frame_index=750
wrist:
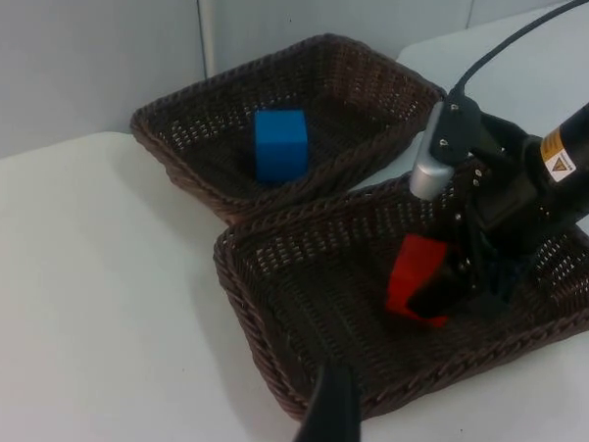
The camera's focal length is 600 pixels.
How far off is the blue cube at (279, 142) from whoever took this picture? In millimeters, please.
568 millimeters.

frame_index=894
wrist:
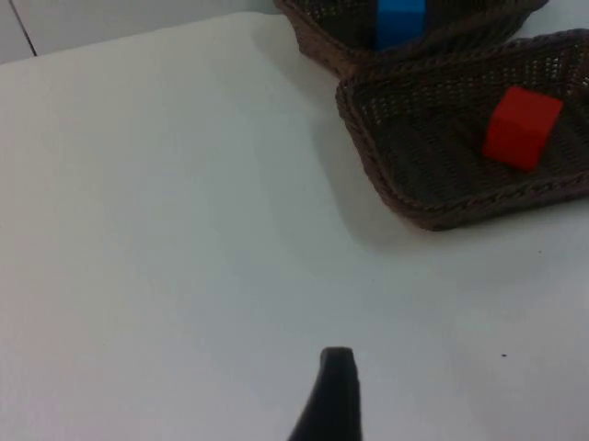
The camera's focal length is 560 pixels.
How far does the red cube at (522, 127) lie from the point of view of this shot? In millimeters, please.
494 millimeters.

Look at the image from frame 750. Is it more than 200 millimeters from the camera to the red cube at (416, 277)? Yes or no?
Yes.

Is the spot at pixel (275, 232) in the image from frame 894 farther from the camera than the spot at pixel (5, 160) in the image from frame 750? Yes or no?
No.

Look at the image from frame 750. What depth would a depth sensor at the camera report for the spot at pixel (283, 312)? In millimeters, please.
498 millimeters.

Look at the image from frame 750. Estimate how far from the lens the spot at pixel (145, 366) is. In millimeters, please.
475 millimeters.

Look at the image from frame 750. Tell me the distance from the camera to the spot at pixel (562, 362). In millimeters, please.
489 millimeters.

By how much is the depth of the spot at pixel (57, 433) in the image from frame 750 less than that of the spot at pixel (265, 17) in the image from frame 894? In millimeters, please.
302 millimeters.

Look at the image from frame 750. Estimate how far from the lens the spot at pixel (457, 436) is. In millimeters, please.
441 millimeters.

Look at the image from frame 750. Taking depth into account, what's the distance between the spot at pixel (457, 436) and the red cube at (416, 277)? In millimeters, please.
120 millimeters.

